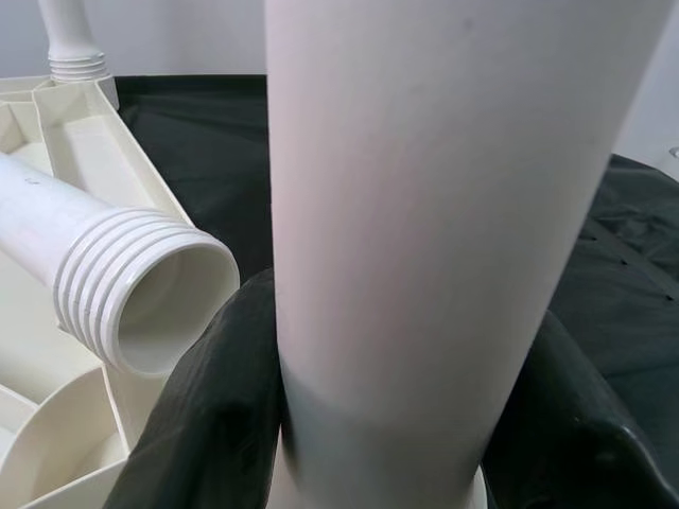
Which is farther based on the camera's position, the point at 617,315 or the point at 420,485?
the point at 617,315

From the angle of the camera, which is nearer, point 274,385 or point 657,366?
point 274,385

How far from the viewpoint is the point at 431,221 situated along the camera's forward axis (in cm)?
5.0

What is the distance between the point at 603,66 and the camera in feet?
0.144

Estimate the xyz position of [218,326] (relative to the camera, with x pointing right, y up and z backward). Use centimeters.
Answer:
(-1.8, -1.1, -6.6)

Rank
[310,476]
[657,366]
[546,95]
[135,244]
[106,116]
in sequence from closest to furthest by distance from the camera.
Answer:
[546,95]
[310,476]
[135,244]
[657,366]
[106,116]

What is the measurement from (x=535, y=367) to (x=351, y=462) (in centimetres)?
3.0

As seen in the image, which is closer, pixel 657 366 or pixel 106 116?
pixel 657 366

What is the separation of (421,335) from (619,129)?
35 millimetres

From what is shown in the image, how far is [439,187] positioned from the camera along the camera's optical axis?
0.161 ft

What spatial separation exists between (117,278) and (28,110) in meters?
0.433

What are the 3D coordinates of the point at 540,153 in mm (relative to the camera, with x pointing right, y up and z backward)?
(23, 11, -48)

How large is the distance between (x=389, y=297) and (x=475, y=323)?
0.037 ft

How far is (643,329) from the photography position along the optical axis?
0.301m

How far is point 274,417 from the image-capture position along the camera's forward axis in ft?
0.206

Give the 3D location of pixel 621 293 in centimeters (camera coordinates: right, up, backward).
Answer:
(22.9, -3.3, -33.8)

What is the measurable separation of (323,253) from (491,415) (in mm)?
34

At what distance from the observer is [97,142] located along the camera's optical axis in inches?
17.56

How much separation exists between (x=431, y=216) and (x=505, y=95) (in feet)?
0.050

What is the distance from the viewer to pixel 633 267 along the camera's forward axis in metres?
0.369

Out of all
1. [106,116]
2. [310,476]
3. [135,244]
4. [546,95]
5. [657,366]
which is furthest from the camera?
[106,116]

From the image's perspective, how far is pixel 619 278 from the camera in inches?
14.02

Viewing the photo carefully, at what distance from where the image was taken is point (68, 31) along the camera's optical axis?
1.380 ft
